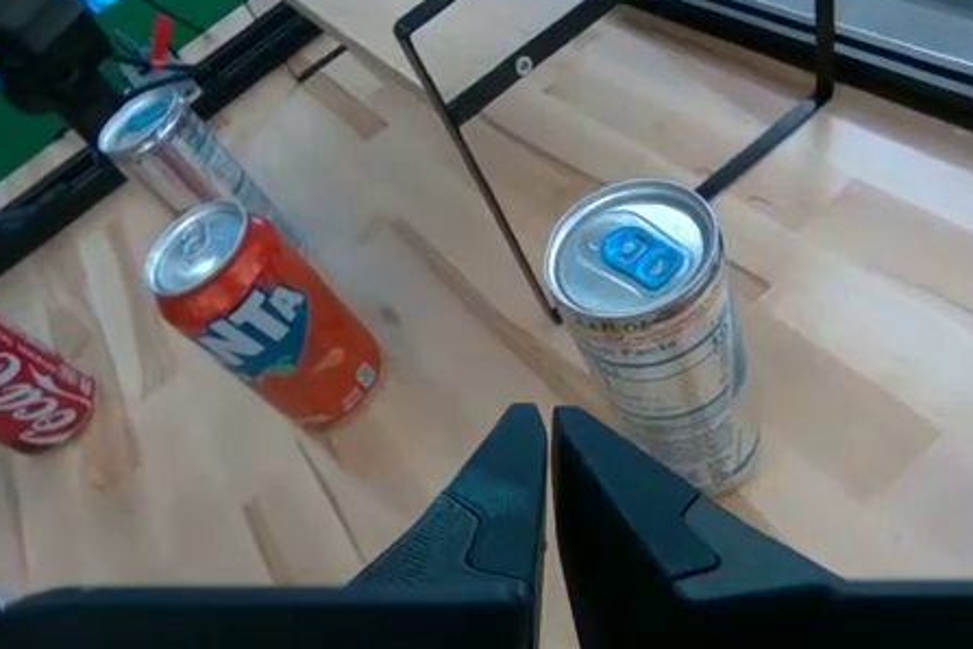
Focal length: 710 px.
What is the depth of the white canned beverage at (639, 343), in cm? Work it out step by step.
True size ≈ 4.6 cm
Edges: (585, 354), (736, 324)
Size in the image = √((736 - 585)² + (354 - 324)²) = 154 px
Distance from the camera = focal length · true size / size in the image = 710 · 4.6 / 154 = 21.2 cm
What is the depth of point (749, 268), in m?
0.35
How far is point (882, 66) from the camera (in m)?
0.36
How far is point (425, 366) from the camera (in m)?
0.39
